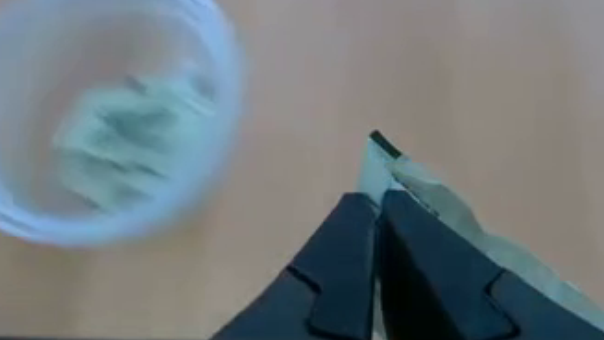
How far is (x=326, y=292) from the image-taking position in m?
0.069

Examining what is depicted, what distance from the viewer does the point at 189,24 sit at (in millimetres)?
219

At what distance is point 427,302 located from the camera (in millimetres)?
71

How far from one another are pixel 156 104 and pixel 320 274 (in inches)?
6.73

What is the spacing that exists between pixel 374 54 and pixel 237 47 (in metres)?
0.061

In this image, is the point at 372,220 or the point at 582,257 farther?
the point at 582,257

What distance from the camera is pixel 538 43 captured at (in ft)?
0.827

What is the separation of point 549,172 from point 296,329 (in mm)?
195

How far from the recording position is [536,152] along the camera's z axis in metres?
0.234

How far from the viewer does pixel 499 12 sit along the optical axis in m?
0.259

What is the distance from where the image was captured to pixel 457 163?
23.6 centimetres

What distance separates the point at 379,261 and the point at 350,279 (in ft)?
0.059

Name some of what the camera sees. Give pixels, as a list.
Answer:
- sachet [516,263]

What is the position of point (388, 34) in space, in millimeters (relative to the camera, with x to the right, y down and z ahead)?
(38, -60, 261)

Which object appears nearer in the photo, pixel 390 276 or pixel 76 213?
pixel 390 276

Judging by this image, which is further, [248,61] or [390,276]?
[248,61]

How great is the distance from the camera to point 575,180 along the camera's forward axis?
0.229m

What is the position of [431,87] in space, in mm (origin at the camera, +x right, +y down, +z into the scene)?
(54, -35, 249)
